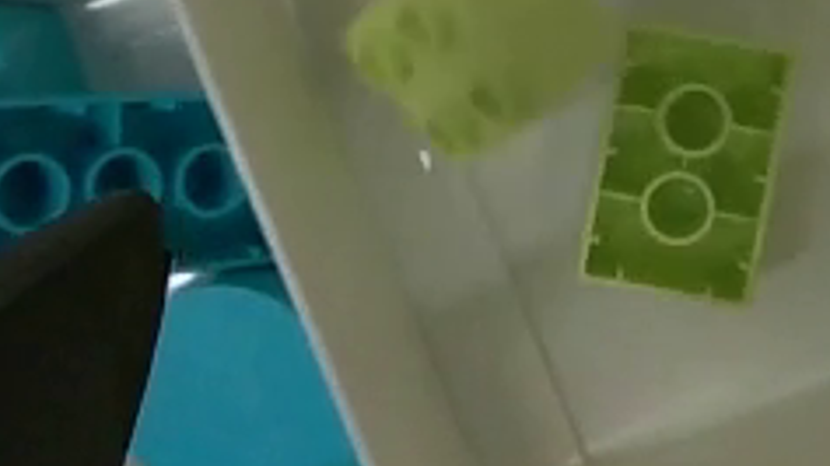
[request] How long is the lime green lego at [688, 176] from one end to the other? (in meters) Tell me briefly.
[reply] I'd guess 0.044 m.
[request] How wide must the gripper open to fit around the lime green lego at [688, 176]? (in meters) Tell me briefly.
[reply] Close to 0.029 m.
